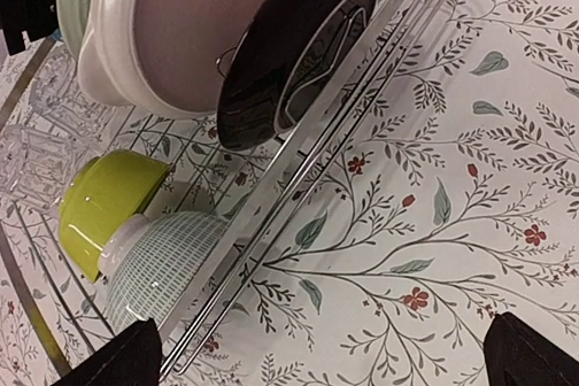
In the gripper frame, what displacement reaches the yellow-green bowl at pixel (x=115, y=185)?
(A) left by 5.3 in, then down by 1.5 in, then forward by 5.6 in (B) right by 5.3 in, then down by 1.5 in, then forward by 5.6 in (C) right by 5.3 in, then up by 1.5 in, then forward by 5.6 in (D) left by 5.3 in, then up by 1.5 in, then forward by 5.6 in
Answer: (A) left by 5.3 in, then down by 1.5 in, then forward by 5.6 in
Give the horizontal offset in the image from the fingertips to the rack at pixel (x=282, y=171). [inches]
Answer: Left by 0.7 in
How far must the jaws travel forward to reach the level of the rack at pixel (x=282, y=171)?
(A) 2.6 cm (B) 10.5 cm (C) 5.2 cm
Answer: (B) 10.5 cm
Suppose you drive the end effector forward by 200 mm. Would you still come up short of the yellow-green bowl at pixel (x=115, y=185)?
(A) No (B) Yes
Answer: (A) No
